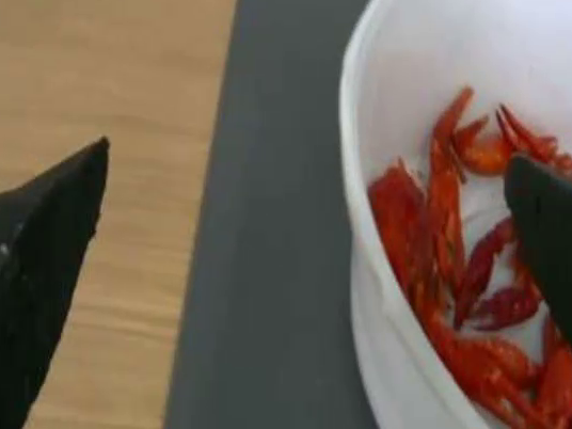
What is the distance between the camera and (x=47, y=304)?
101 mm

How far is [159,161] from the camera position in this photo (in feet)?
0.93

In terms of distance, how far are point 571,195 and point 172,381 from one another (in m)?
0.17

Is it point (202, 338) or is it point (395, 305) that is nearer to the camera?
point (395, 305)

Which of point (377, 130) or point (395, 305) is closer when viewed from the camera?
point (395, 305)

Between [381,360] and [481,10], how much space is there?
0.14m

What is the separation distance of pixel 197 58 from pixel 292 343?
160mm

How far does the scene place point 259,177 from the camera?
0.28 m

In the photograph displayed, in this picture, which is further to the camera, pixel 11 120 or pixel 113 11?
pixel 113 11

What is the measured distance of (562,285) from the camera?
0.10 meters

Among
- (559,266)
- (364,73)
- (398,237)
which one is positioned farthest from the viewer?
(398,237)

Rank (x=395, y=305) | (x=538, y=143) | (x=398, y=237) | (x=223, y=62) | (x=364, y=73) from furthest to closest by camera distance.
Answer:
1. (x=223, y=62)
2. (x=538, y=143)
3. (x=398, y=237)
4. (x=364, y=73)
5. (x=395, y=305)

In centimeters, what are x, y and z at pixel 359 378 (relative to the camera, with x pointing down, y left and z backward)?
(5.4, -3.2, -23.6)

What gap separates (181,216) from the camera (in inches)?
10.59

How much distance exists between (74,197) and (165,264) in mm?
147

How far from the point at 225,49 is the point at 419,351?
0.23m

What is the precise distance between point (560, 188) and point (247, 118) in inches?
8.55

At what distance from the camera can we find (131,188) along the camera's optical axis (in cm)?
27.4

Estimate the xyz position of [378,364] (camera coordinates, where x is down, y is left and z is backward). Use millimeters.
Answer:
(40, -33, -188)

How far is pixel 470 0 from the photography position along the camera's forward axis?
0.25 meters

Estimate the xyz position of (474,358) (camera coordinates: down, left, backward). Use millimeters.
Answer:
(43, -76, -215)

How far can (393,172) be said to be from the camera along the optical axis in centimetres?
24.8

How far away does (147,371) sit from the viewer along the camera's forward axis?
0.23 metres
